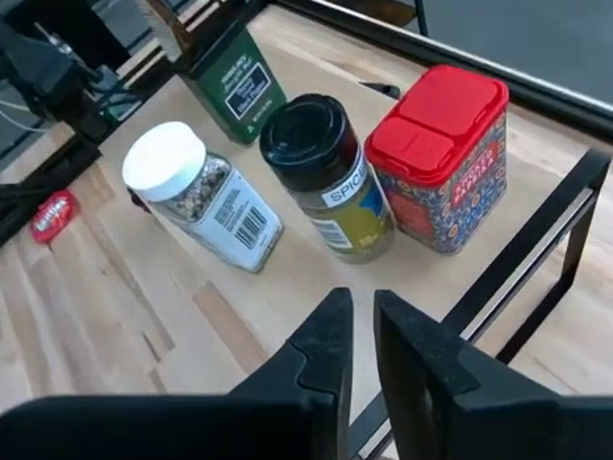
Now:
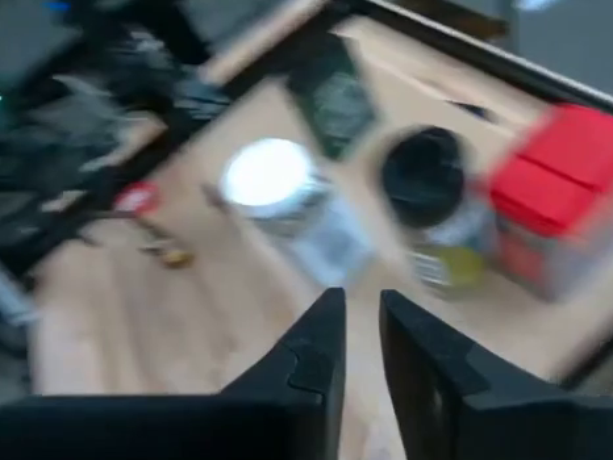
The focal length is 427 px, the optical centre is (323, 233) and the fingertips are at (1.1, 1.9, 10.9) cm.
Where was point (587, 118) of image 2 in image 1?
[452, 76]
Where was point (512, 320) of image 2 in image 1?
[419, 275]
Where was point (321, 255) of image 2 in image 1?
[228, 233]
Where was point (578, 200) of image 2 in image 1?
[448, 151]
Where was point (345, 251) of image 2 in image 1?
[251, 227]
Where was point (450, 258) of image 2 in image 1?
[348, 220]
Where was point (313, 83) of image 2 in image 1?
[220, 69]
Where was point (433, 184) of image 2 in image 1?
[317, 148]
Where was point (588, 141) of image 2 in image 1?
[454, 97]
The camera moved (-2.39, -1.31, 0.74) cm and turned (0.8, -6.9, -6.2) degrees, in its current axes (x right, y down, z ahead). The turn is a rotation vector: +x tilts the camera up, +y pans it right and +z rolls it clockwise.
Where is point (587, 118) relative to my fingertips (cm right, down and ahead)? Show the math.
In image 1: (452, 76)
Lens distortion: small
Without the rotation = (452, 76) rotated by (-0.8, 6.9, 6.2) degrees = (527, 94)
Parallax in x = 527 − 587 = -60 px
Pixels from centre = 527 − 323 = 204 px
Depth = (focal length × move right − pixels from centre × move ahead) ÷ parallax = (427 × (-2.39) − 204 × 0.74) ÷ (-60) = (-1020.53 − 150.96) ÷ (-60) = -1171.49 ÷ (-60) = 19.5 cm
Right of the camera ≈ 12.2 cm
Down from the camera ≈ -5.3 cm
From the fingertips = (right, down, depth) − fingertips = (12.2, -5.3, 19.5) − (1.1, 1.9, 10.9) = (11.1, -7.2, 8.6) cm
Between the fingers? no
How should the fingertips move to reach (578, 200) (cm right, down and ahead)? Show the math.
In image 1: (448, 151)
Lens distortion: small
Without the rotation = (448, 151) rotated by (-0.8, 6.9, 6.2) degrees = (514, 171)
Parallax in x = 514 − 578 = -64 px
Pixels from centre = 514 − 323 = 191 px
Depth = (focal length × move right − pixels from centre × move ahead) ÷ parallax = (427 × (-2.39) − 191 × 0.74) ÷ (-64) = (-1020.53 − 141.34) ÷ (-64) = -1161.87 ÷ (-64) = 18.2 cm
Right of the camera = (x − centre x) × depth ÷ focal length = (578 − 323) × 18.2 ÷ 427 = 10.9 cm
Down from the camera = (y − centre y) × depth ÷ focal length = (200 − 233) × 18.2 ÷ 427 = -1.4 cm
From the fingertips = (right, down, depth) − fingertips = (10.9, -1.4, 18.2) − (1.1, 1.9, 10.9) = (9.8, -3.3, 7.3) cm
Between the fingers? no
